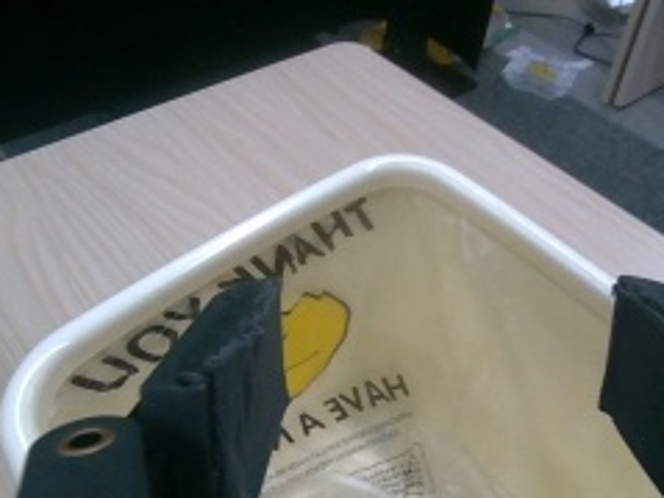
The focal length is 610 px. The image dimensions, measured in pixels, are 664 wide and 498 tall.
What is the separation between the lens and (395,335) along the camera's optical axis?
27.4 cm

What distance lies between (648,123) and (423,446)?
1.571m

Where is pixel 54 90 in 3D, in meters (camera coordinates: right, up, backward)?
(-0.527, 0.302, -1.223)

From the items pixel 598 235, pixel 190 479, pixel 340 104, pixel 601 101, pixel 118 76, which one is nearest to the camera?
pixel 190 479

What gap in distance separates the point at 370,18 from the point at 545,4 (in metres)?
0.819

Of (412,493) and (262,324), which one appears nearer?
(262,324)

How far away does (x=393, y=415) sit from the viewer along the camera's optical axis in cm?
27.4

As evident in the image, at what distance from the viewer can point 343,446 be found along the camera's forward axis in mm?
280

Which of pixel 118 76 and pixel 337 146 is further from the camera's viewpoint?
pixel 118 76

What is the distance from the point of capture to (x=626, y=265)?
0.379 metres

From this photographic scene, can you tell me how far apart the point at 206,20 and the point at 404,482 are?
47.95 inches

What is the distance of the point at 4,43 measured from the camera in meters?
1.116

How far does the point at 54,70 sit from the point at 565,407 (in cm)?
121.5

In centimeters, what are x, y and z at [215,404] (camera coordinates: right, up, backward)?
(-1.3, -1.8, -7.1)

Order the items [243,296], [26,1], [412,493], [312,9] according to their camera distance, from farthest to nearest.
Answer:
[312,9], [26,1], [412,493], [243,296]

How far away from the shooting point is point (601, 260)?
0.383 m

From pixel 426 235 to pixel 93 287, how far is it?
0.769 ft

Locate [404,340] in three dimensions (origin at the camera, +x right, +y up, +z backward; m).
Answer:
(0.034, -0.042, -0.274)

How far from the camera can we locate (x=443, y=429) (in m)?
0.264

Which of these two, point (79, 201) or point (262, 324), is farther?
point (79, 201)

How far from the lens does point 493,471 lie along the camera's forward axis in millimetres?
261

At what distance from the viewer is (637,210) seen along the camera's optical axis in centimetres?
132.6

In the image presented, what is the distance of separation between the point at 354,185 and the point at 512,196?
0.816 feet
